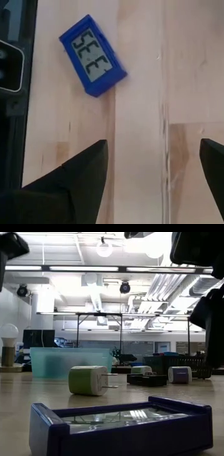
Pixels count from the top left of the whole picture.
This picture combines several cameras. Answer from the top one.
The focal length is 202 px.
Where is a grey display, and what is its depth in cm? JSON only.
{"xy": [92, 54], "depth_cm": 16.8}
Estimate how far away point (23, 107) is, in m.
0.196
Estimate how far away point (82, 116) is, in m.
0.176
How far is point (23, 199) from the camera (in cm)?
3.9
